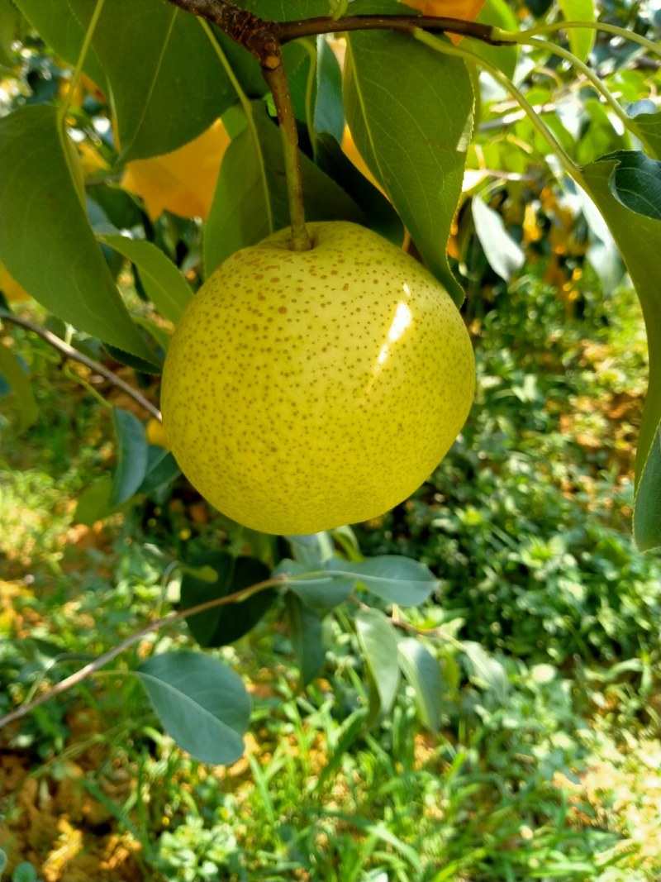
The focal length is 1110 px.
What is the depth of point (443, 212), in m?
0.307
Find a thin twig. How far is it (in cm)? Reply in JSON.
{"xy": [388, 24], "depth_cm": 29.2}
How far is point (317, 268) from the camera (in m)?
0.294
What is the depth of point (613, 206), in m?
0.279
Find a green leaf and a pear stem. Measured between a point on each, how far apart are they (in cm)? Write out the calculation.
Green leaf: pixel (413, 132), depth ≈ 31.3 cm
Pear stem: pixel (290, 154), depth ≈ 29.4 cm
Difference in the image plane ≈ 3.6 cm
Depth difference = 31.3 − 29.4 = 1.9 cm
Distance = √(difference in the image plane² + depth difference²) = √(3.6² + 1.9²) = 4.1 cm
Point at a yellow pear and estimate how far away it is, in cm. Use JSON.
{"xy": [315, 380], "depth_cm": 28.1}
